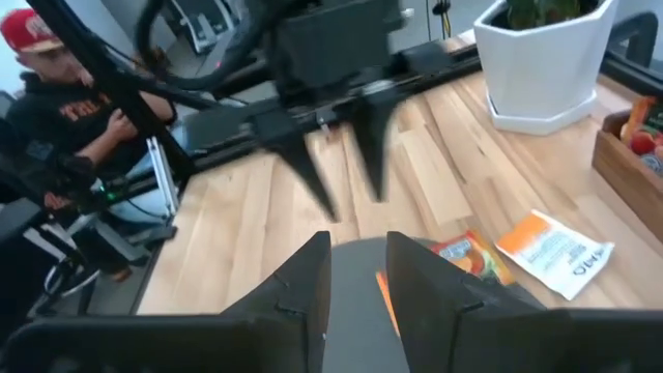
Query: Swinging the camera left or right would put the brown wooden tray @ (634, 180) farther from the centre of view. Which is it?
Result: left
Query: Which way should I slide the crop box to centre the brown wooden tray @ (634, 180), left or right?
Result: right
